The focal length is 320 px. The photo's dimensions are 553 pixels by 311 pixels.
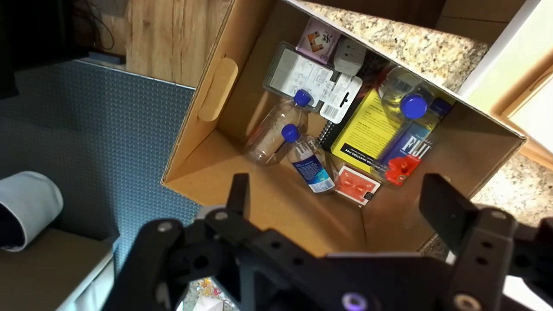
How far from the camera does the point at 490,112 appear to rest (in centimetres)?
61.0

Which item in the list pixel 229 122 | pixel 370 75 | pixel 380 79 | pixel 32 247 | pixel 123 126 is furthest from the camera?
pixel 32 247

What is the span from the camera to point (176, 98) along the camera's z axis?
1.605m

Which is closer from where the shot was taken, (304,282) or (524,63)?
(304,282)

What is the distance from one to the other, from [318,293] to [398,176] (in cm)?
54.7

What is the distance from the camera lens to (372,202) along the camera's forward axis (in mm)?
688

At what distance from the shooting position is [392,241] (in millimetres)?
531

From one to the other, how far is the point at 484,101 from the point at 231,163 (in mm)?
500

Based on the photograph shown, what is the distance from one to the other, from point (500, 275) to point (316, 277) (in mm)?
47

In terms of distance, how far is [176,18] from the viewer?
148.4cm

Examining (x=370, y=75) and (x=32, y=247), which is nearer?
(x=370, y=75)

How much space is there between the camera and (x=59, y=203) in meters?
1.971

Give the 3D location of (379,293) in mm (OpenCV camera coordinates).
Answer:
(26, 36, 83)

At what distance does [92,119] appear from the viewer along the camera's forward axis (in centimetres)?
172.4

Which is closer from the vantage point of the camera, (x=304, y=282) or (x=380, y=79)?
(x=304, y=282)

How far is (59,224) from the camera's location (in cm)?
209.2

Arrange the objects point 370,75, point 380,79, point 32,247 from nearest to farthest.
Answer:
point 380,79, point 370,75, point 32,247

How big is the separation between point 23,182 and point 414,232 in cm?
213.7

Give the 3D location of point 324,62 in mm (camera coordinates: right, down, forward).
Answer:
(82, -167, 563)

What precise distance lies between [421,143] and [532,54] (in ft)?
0.836

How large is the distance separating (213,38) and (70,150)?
3.575 feet

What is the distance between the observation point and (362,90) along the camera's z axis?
61.5 cm

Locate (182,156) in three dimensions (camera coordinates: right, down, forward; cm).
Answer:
(-15.6, 0.0, 51.6)
